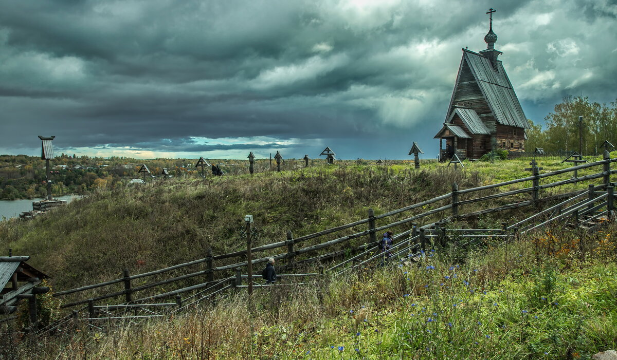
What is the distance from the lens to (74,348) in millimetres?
5098

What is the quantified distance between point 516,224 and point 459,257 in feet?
11.1

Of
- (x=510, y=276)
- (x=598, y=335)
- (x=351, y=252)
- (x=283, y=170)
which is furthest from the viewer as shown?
(x=283, y=170)

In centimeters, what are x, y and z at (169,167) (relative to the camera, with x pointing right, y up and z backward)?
(-2644, 235, -6650)

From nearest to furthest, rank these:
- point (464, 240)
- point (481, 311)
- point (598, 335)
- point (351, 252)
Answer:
1. point (598, 335)
2. point (481, 311)
3. point (464, 240)
4. point (351, 252)

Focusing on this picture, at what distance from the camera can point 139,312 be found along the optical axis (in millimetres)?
10492

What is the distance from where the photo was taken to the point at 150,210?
1691cm

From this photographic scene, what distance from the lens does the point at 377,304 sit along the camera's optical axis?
5477 millimetres

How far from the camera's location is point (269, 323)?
17.2 ft

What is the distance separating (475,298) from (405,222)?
7.72m

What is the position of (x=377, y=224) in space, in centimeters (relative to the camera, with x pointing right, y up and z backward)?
(277, -177, -1395)

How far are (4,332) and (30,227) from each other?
15.9 metres

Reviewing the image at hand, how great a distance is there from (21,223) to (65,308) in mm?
12894

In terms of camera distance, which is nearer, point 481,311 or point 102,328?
point 481,311

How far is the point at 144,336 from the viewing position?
16.4ft

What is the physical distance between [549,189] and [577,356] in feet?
44.5

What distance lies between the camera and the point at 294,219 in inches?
587

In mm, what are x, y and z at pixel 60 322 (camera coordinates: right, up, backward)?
(-6257, -3592, -8789)

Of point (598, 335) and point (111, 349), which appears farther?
point (111, 349)

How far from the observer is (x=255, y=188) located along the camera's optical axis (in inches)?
701

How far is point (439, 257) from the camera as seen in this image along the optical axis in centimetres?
815

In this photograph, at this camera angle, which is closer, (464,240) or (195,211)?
(464,240)

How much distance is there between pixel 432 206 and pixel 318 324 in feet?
37.1
